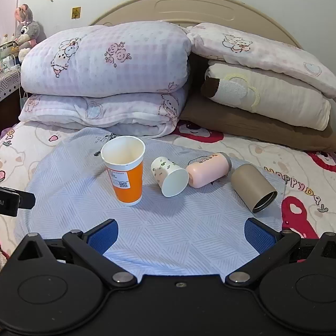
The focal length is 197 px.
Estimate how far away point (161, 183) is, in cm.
42.7
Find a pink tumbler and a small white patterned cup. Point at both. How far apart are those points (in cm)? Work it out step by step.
Pink tumbler: at (208, 170), depth ≈ 45.9 cm
Small white patterned cup: at (170, 176), depth ≈ 42.1 cm
Offset across the image ≈ 8.8 cm
Depth offset = 45.9 - 42.1 = 3.8 cm
Straight-line distance = sqrt(offset across the image^2 + depth offset^2) = sqrt(8.8^2 + 3.8^2) = 9.6 cm
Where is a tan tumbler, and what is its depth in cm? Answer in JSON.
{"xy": [253, 187], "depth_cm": 42.0}
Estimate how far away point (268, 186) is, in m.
0.41
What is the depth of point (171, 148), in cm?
58.3
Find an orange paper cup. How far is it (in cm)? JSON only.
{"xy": [126, 171], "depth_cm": 33.9}
